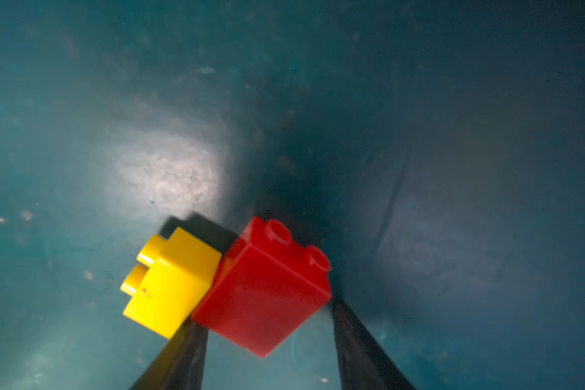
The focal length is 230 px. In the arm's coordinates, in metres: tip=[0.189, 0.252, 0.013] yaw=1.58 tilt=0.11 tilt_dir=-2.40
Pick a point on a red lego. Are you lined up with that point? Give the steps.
Red lego: at (269, 288)
Where the gripper would land: (262, 320)
Gap right in the image ≈ 0.003 m
Gap up in the image ≈ 0.027 m
Image right, in the arm's axes = (cos(yaw), sin(yaw)) = (cos(1.58), sin(1.58)) = (-0.009, 1.000)
Image up, in the arm's axes = (-sin(yaw), cos(yaw)) = (-1.000, -0.009)
Move = gap right × image right + gap up × image up = 0.003 × (-0.009, 1.000) + 0.027 × (-1.000, -0.009) = (-0.027, 0.003) m
Goal = tip + move = (0.189, 0.252) + (-0.027, 0.003) = (0.162, 0.255) m
Length of the move = √((-0.027)² + 0.003²) = 0.027 m
Lined up (within 0.02 m)? 0.027 ≥ 0.02, so no
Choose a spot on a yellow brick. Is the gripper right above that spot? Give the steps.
Yellow brick: at (168, 289)
Where the gripper would land: (262, 320)
Gap right in the image ≈ -0.031 m
Gap up in the image ≈ 0.024 m
Image right, in the arm's axes = (cos(yaw), sin(yaw)) = (cos(1.58), sin(1.58)) = (-0.009, 1.000)
Image up, in the arm's axes = (-sin(yaw), cos(yaw)) = (-1.000, -0.009)
Move = gap right × image right + gap up × image up = -0.031 × (-0.009, 1.000) + 0.024 × (-1.000, -0.009) = (-0.024, -0.031) m
Goal = tip + move = (0.189, 0.252) + (-0.024, -0.031) = (0.165, 0.221) m
Length of the move = √((-0.024)² + (-0.031)²) = 0.039 m
Lined up (within 0.02 m)? 0.039 ≥ 0.02, so no
